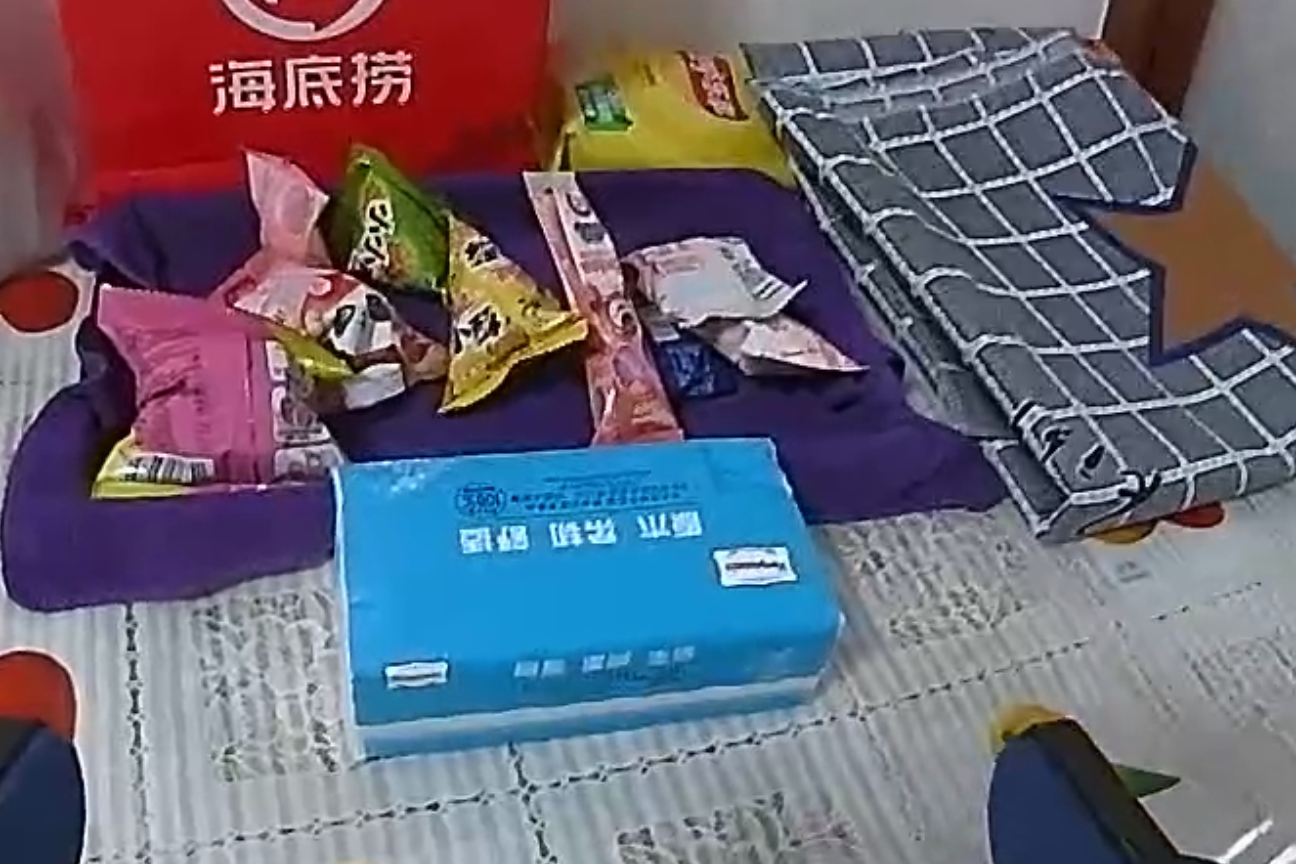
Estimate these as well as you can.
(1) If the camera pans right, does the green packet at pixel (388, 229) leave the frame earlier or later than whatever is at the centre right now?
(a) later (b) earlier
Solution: b
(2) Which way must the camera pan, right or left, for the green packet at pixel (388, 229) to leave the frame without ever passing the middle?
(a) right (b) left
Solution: a
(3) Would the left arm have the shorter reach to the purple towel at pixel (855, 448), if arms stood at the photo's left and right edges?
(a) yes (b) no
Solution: b
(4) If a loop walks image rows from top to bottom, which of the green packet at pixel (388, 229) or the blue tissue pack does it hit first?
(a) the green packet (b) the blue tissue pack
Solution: a
